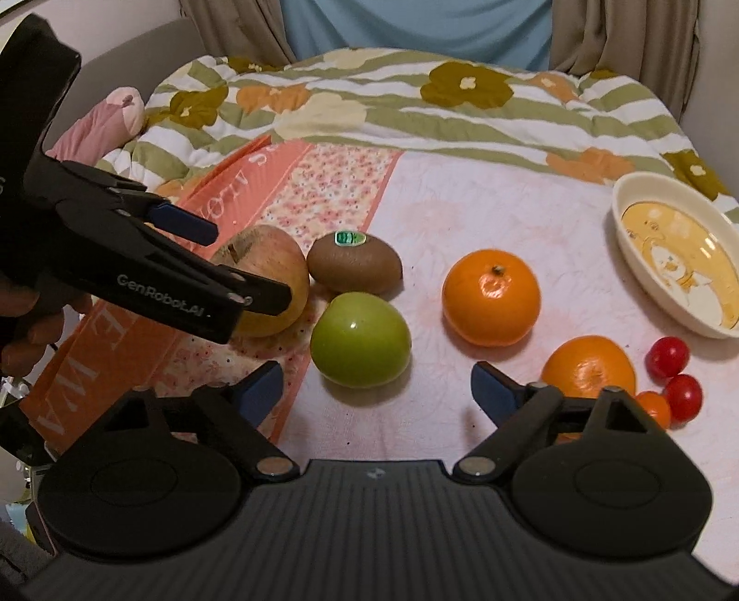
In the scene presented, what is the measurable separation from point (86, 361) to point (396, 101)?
2.855 feet

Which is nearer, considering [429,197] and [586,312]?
[586,312]

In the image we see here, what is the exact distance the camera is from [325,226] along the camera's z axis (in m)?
0.294

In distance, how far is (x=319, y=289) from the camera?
24.8cm

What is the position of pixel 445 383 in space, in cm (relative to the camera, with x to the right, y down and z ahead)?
(4.2, 5.8, 19.8)

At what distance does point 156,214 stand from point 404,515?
220 millimetres

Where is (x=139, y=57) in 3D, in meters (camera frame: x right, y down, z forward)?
(-0.866, -0.840, 0.824)

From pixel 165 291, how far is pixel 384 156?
0.979 feet

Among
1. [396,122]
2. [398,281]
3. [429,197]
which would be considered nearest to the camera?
[398,281]

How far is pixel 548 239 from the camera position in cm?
26.0

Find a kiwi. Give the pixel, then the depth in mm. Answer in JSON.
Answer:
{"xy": [354, 264], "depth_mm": 219}

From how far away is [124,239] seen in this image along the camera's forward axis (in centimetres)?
10.5

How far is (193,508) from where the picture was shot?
0.134 feet

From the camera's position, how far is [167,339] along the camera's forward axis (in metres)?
0.230

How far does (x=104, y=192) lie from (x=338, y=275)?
0.153 m

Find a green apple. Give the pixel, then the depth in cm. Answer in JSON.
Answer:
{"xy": [360, 340], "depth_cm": 17.4}

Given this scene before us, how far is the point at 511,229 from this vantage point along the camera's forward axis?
0.891 ft

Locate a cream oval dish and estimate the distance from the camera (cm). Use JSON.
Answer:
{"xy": [647, 185], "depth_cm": 26.3}

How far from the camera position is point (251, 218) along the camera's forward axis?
312mm

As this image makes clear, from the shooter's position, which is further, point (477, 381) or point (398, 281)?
point (398, 281)
